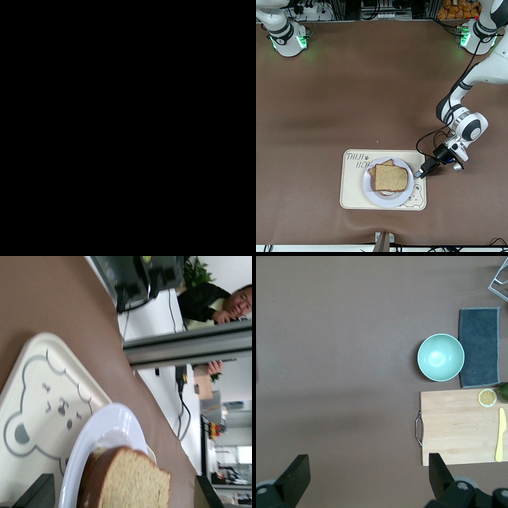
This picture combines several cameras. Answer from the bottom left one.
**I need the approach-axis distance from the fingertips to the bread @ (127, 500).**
about 55 millimeters

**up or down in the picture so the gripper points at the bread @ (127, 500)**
down

